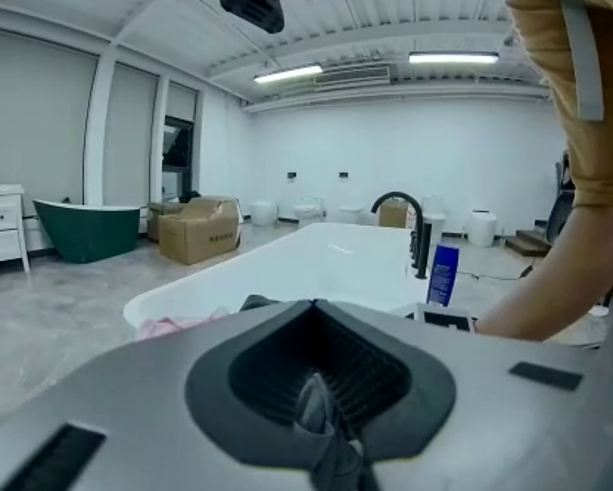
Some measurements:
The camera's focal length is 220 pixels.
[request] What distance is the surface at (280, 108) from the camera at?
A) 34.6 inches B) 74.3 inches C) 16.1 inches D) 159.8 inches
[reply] D
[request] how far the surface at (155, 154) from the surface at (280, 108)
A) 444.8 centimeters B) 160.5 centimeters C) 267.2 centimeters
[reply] C
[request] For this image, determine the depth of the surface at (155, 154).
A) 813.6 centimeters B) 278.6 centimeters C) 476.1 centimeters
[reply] B
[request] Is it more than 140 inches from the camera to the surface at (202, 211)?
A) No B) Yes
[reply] A
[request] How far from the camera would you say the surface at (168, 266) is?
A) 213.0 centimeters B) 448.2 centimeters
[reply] A
